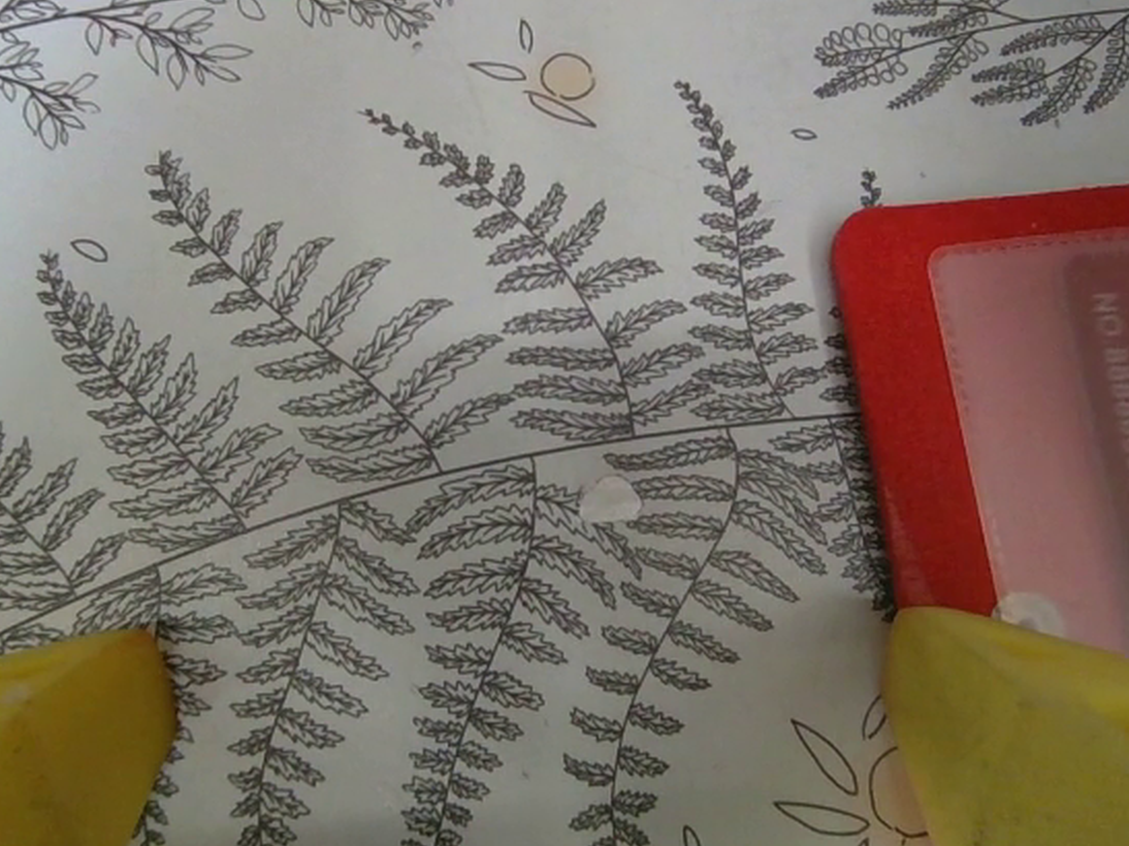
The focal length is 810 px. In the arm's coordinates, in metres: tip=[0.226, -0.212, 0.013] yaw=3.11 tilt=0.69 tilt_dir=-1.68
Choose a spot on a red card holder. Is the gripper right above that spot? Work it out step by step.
Red card holder: pixel (1000, 314)
Going straight down, the gripper lands at: (518, 654)
Error right in the picture ~ 0.063 m
Error up in the picture ~ 0.041 m
Picture right, in the arm's axes = (cos(yaw), sin(yaw)) = (cos(3.11), sin(3.11)) = (-1.000, 0.032)
Picture up, in the arm's axes = (-sin(yaw), cos(yaw)) = (-0.032, -1.000)
Move = error right * picture right + error up * picture up = 0.063 * (-1.000, 0.032) + 0.041 * (-0.032, -1.000) = (-0.064, -0.039) m
Goal = tip + move = (0.226, -0.212) + (-0.064, -0.039) = (0.162, -0.251) m
Length of the move = sqrt((-0.064)**2 + (-0.039)**2) = 0.075 m
Lined up (within 0.02 m)? 0.075 >= 0.02, so no
